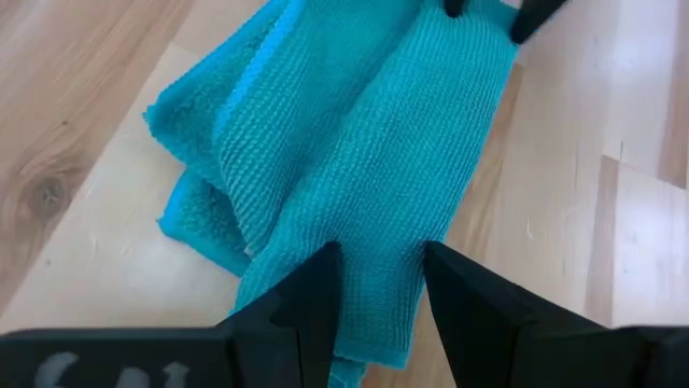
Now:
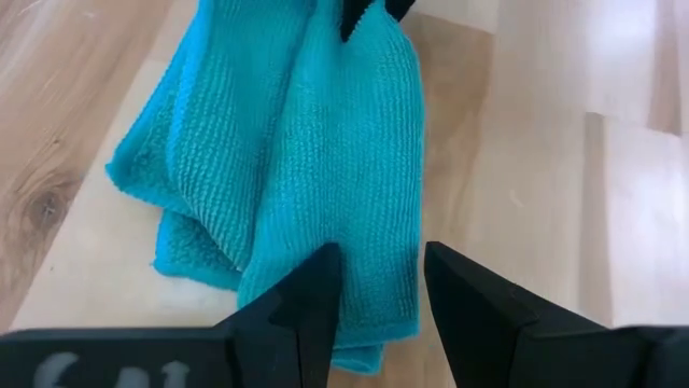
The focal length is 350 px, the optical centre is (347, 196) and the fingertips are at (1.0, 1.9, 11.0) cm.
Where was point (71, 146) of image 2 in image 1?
[80, 130]
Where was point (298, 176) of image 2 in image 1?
[340, 180]
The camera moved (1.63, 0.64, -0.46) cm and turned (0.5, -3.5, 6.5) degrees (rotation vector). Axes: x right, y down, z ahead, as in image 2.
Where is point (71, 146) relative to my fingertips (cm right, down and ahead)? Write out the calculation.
Match in image 1: (80, 130)
Lens distortion: small
With the camera's turn undone = (80, 130) rotated by (-0.5, 3.5, -6.5) degrees = (107, 164)
Disparity in x = 107 − 71 = 36 px
Pixels from centre = 107 − 347 = -240 px
Depth = (focal length × move right − pixels from centre × move ahead) / disparity = (350 × 1.63 − (-240) × (-0.46)) / 36 = (570.5 − 110.4) / 36 = 460.1 / 36 = 12.8 cm
Right of the camera = (x − centre x) × depth / focal length = (71 − 347) × 12.8 / 350 = -10.1 cm
Down from the camera = (y − centre y) × depth / focal length = (146 − 196) × 12.8 / 350 = -1.8 cm
From the fingertips = (right, down, depth) − fingertips = (-10.1, -1.8, 12.8) − (1.0, 1.9, 11.0) = (-11.1, -3.7, 1.8) cm
Would closing now pinch that exact spot? no
